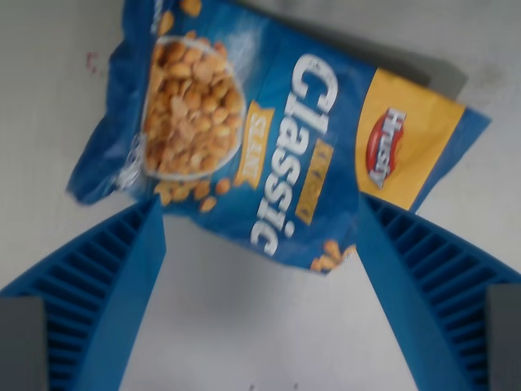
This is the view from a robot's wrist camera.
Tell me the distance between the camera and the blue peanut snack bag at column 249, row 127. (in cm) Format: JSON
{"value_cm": 30.5}

